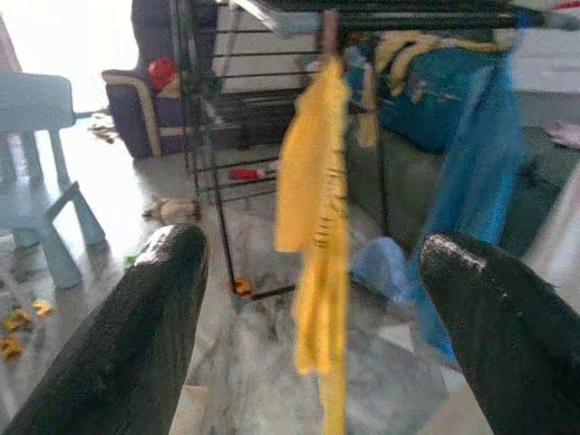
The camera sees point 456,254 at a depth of 0.087 m.
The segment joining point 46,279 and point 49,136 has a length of 0.471 m.
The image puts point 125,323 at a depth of 0.061 m.
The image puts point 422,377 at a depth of 0.937 m.
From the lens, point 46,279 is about 1.221 m away.
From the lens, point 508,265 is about 0.075 m away.
